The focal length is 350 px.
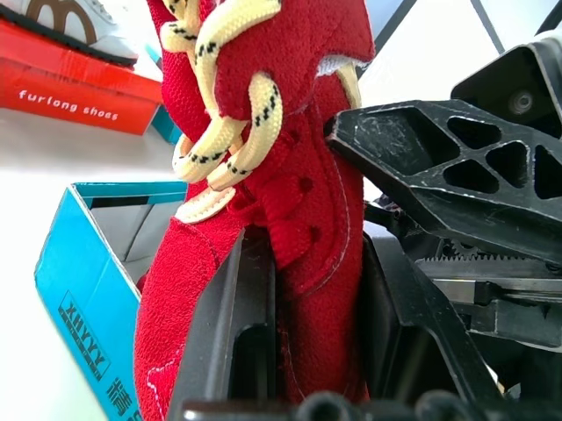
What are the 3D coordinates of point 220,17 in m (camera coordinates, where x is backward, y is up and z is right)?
(-0.062, 0.035, -0.011)

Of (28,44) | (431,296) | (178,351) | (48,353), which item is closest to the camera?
(431,296)

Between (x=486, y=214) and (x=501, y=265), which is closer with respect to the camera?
(x=486, y=214)

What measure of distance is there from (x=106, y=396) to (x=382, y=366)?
0.178 m

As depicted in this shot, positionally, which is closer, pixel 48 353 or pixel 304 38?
pixel 304 38

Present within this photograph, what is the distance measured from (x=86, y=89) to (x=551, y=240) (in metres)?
0.362

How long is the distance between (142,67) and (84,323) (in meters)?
0.272

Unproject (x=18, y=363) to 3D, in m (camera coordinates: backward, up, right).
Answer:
(-0.184, -0.082, -0.140)

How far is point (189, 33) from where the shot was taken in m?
0.070

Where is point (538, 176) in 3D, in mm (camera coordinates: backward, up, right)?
(-73, 8, 56)

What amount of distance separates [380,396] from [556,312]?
67 mm

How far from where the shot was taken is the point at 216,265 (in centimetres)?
8.8

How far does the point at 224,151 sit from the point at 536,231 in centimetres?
6.6

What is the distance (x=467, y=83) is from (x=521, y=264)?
66mm

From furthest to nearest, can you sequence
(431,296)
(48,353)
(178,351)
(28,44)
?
(28,44) > (48,353) > (178,351) > (431,296)

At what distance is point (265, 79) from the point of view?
0.217 ft

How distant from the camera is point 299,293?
71mm

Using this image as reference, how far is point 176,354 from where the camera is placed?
8.8cm

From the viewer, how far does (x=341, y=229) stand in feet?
0.245

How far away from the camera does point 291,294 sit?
2.83 inches

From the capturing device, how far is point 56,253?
0.637 feet

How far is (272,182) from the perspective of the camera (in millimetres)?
79
